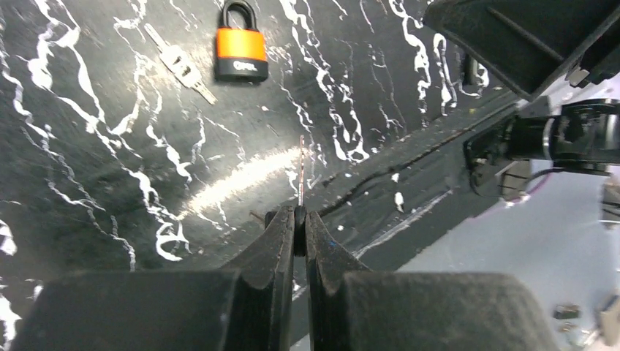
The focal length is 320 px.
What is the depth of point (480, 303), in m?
0.032
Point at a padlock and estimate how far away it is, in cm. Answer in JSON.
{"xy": [242, 55], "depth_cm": 27.6}
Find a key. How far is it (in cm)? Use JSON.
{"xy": [175, 58], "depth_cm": 27.3}
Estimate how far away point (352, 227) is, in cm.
37.7
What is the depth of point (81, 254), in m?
0.261
